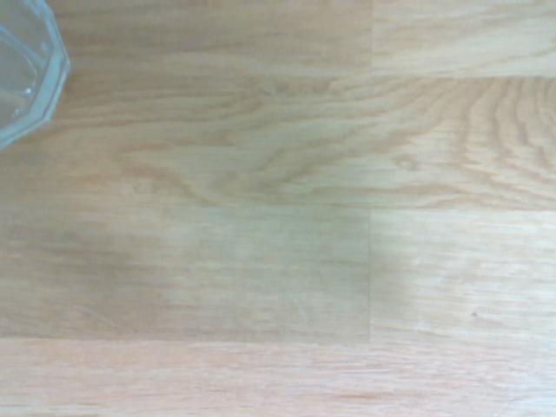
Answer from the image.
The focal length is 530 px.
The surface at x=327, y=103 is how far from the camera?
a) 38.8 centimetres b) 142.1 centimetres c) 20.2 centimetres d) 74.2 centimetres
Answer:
c) 20.2 centimetres
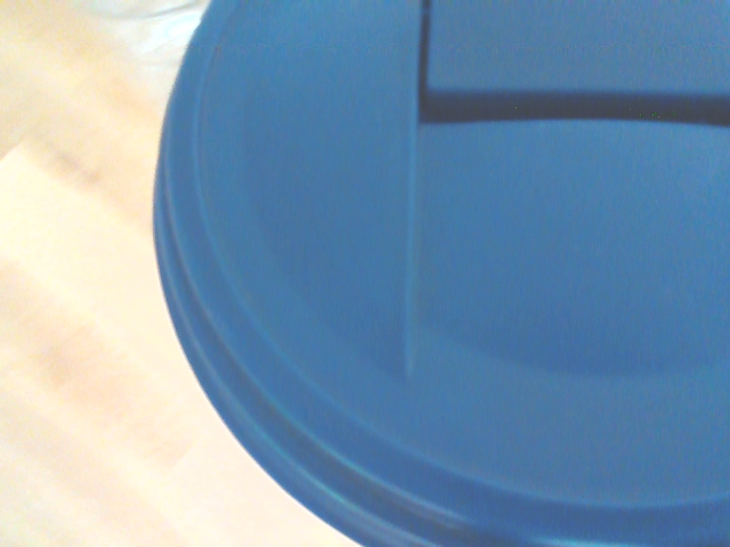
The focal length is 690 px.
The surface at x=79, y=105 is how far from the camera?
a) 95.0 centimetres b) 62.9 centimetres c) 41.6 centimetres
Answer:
c) 41.6 centimetres
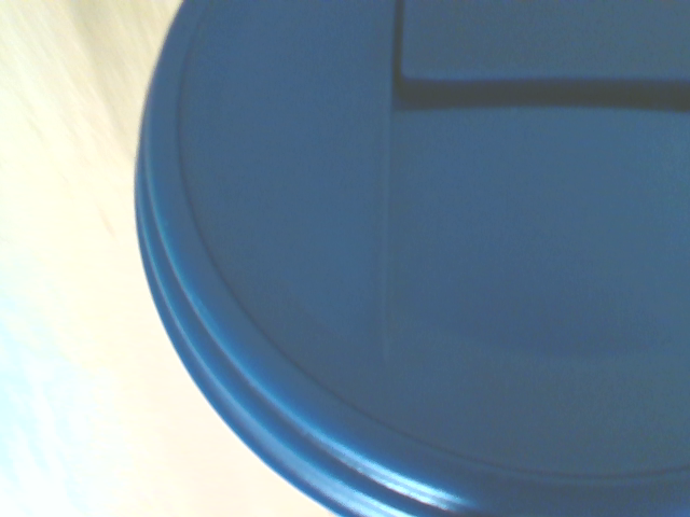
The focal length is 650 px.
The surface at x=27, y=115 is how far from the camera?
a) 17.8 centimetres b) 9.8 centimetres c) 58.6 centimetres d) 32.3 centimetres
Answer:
d) 32.3 centimetres
